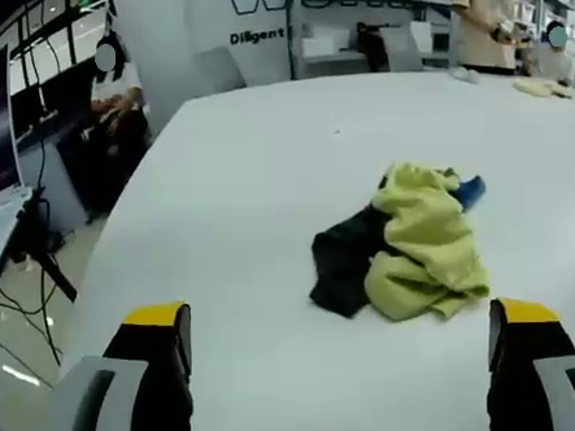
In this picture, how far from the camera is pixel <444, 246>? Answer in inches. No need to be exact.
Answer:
9 inches
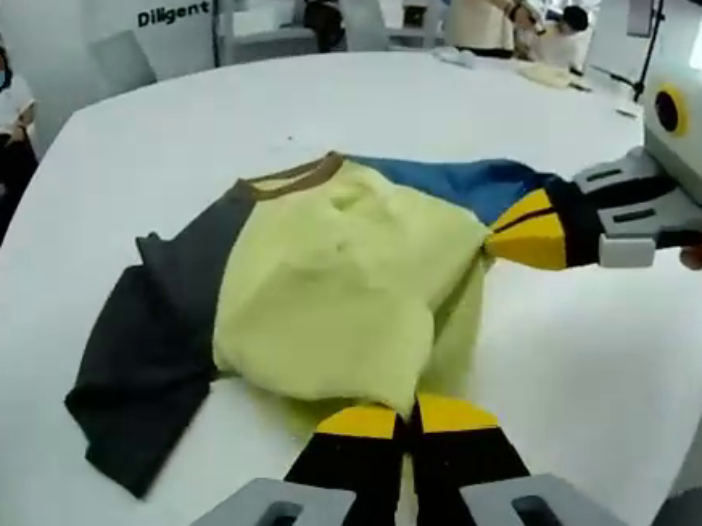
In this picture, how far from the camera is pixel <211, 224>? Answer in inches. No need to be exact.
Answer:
13 inches
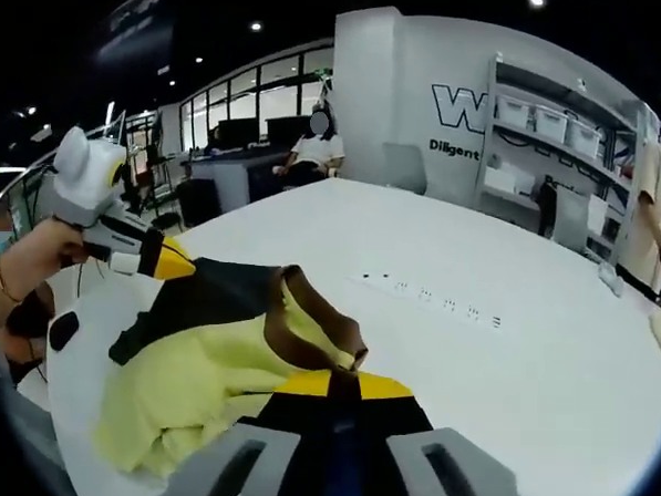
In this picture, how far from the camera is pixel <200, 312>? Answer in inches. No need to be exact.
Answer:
8 inches
